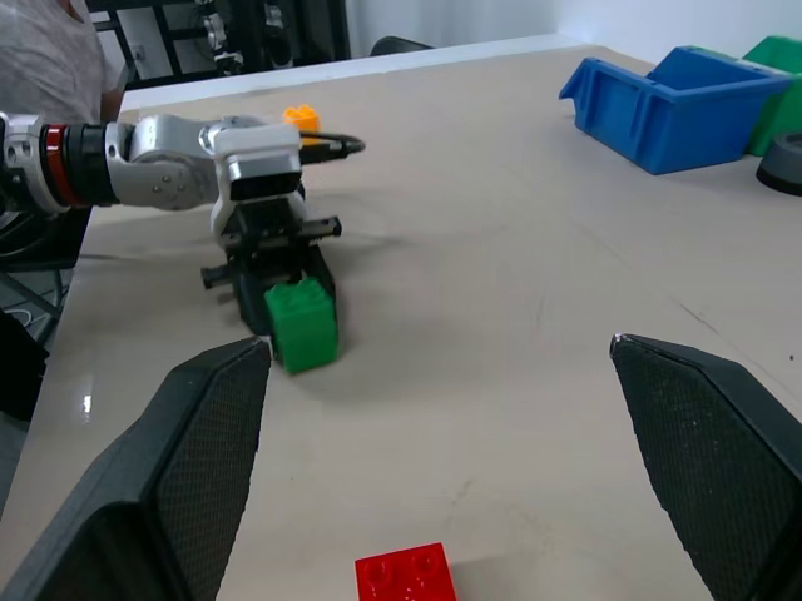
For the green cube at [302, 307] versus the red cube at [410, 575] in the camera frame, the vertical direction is up.
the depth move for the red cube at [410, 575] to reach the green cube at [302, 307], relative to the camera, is farther
